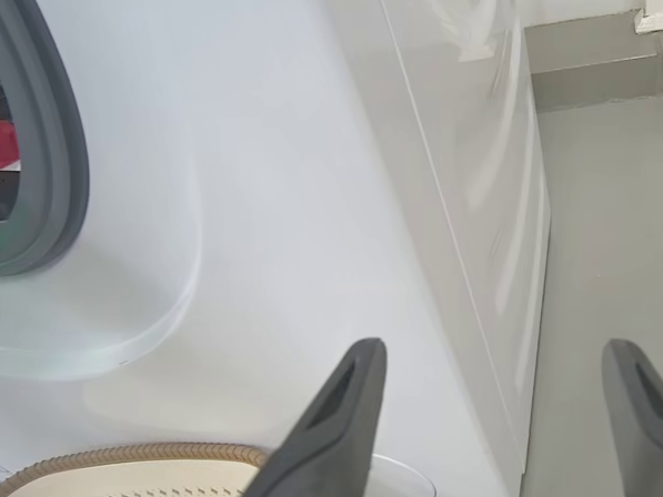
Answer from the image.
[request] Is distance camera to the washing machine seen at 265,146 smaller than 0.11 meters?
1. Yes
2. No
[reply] 2. No
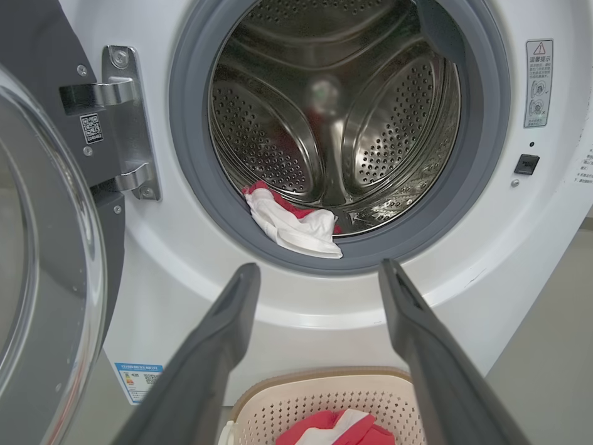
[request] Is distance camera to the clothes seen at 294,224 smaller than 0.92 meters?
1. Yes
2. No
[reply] 1. Yes
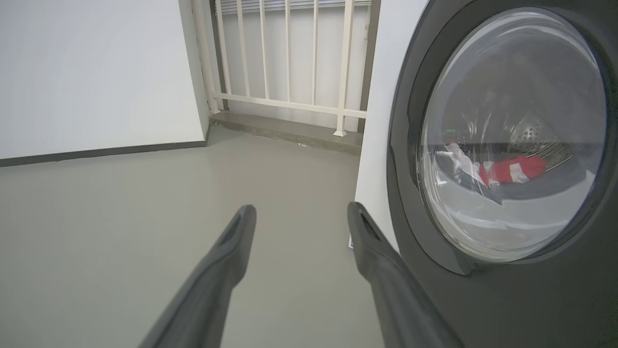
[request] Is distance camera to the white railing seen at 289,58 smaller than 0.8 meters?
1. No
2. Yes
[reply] 1. No
